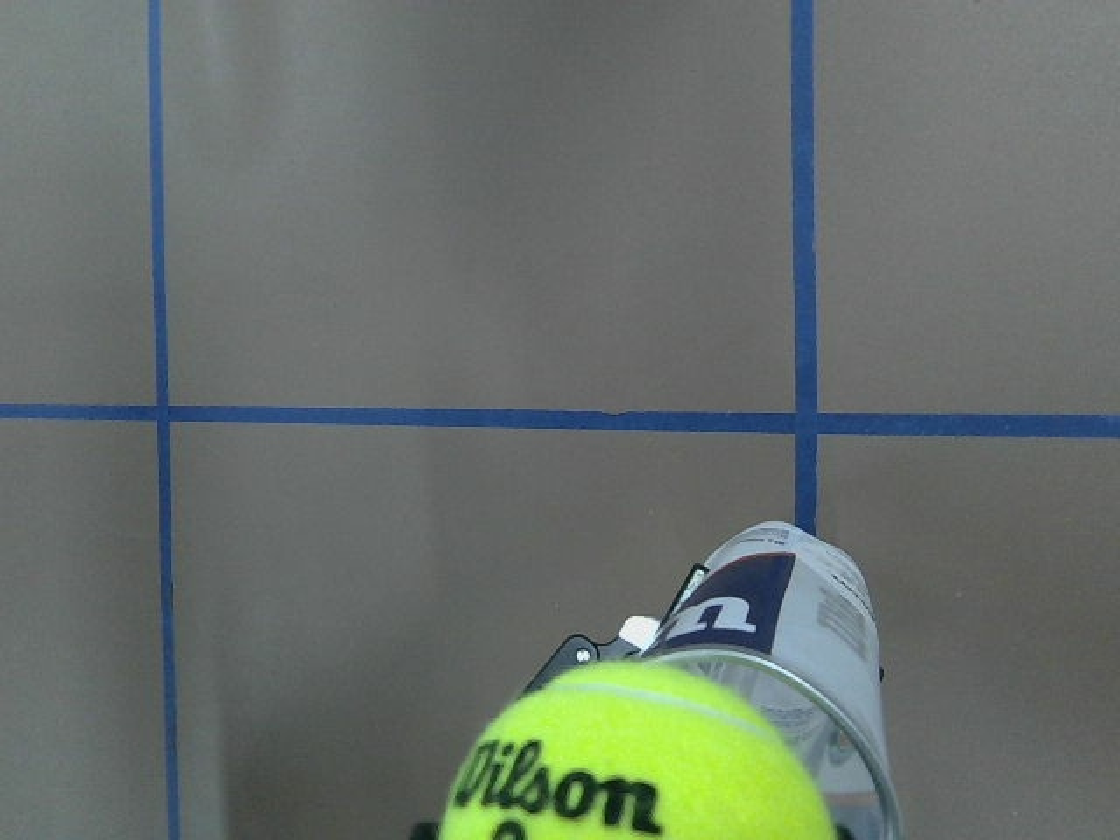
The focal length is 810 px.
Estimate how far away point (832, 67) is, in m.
0.371
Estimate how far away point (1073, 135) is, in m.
0.339
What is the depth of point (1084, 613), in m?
0.347
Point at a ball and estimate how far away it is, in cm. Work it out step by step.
Pixel: (623, 751)
Edge pixels: (473, 749), (788, 749)
Size in pixels = 788 − 473 = 315 px
Physical size ≈ 4.7 cm
Distance from the camera = focal length × physical size ÷ size in pixels = 810 × 4.7 ÷ 315 = 12.1 cm
